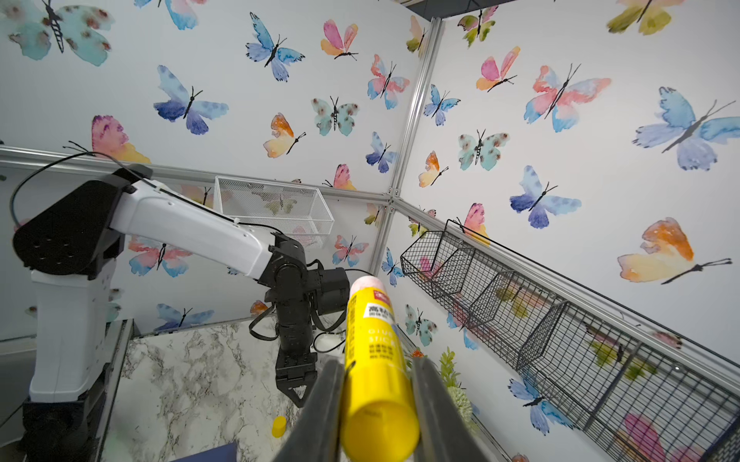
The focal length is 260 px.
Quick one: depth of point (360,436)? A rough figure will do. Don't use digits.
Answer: seven centimetres
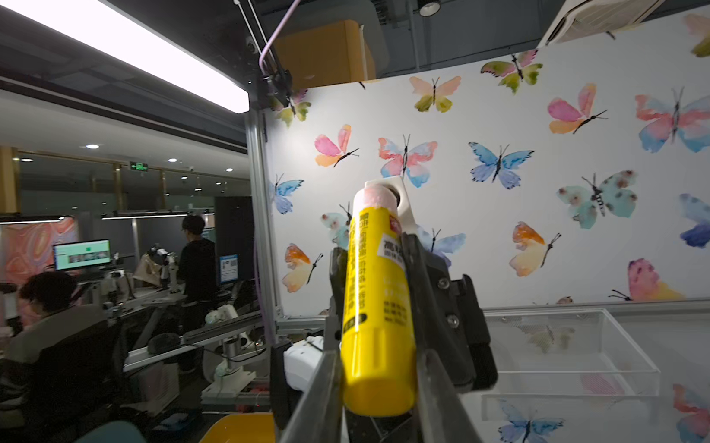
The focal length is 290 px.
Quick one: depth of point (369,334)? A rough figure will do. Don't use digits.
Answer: nine centimetres
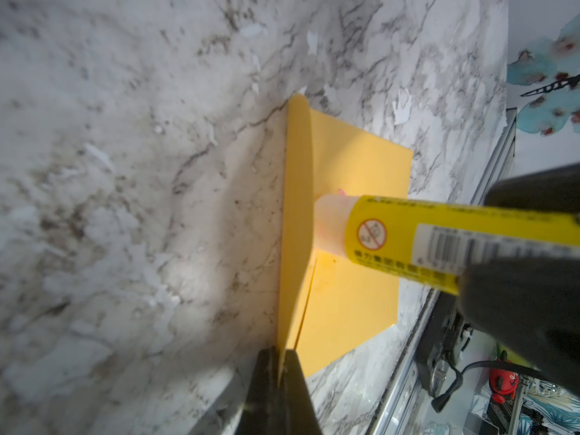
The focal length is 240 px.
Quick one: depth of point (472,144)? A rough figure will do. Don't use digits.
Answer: twenty-eight centimetres
